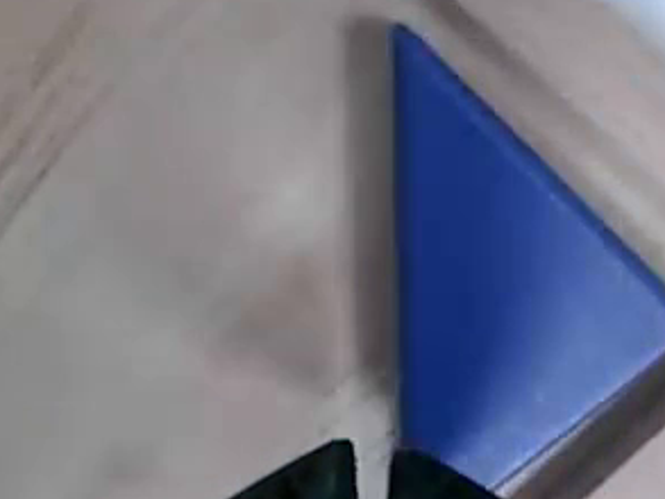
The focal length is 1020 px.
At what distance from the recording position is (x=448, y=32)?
11.3cm

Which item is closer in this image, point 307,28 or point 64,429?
point 307,28

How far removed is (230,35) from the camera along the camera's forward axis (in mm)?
116

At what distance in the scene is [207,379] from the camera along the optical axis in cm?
13.3

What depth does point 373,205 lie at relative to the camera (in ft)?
0.403

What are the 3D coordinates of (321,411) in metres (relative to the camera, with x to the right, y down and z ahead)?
(-0.002, 0.021, 0.133)

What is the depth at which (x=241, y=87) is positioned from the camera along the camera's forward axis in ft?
0.389

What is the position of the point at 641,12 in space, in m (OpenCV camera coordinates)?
(0.033, -0.026, 0.111)

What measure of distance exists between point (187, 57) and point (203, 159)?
0.039 ft

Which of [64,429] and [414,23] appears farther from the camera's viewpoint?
[64,429]

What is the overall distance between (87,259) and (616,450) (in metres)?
0.071

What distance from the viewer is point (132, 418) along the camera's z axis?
13.6 cm

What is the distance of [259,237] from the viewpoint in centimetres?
12.5

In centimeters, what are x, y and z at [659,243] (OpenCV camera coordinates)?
(3.9, -0.1, 11.9)

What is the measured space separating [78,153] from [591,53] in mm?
60

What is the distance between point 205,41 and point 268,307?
0.033 metres

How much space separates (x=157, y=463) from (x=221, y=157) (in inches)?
1.73

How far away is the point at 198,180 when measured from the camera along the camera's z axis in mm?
123

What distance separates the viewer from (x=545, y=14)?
11.1 centimetres
